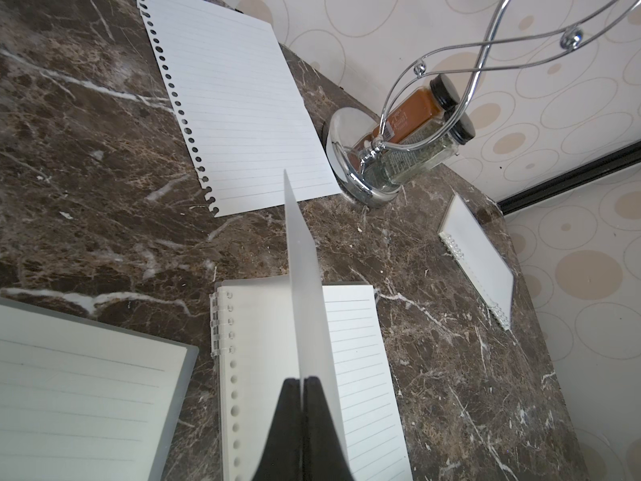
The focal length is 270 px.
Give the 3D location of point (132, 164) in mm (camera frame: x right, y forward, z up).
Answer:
(-148, 199, 56)

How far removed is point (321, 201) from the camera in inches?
12.69

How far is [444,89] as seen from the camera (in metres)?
0.333

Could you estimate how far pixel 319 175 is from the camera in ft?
1.095

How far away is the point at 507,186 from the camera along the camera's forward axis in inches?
29.38

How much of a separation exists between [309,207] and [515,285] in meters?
0.545

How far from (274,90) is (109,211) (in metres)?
0.239

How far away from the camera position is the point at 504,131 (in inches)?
23.55

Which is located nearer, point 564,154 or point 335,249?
point 335,249

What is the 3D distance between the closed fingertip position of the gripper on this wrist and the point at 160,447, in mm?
125

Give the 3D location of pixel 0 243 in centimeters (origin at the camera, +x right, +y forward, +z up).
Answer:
(-18.4, 13.9, -0.2)

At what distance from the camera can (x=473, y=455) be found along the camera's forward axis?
1.110 feet

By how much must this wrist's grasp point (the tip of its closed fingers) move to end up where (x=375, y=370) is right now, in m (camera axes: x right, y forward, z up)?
(0.063, 0.188, -0.075)

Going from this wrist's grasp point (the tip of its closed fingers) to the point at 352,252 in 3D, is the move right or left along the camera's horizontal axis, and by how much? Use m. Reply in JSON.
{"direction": "right", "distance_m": 0.045}

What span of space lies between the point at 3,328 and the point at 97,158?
116 millimetres

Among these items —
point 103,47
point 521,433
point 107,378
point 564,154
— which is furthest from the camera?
point 564,154

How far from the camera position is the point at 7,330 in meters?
0.129

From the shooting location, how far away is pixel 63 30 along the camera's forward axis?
199 millimetres

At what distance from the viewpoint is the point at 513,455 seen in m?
0.393

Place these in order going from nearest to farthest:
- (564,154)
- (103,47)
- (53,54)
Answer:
(53,54) → (103,47) → (564,154)

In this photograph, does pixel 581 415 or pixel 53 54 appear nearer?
pixel 53 54

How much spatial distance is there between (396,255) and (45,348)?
35.4 centimetres

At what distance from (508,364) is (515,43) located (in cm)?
48.2

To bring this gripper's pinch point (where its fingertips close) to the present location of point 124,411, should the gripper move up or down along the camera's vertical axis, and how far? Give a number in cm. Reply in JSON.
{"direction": "down", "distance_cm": 4.3}

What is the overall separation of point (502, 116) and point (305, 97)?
430 mm

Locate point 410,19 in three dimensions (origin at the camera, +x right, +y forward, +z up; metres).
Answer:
(0.131, 0.411, 0.307)

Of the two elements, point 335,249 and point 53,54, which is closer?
point 53,54
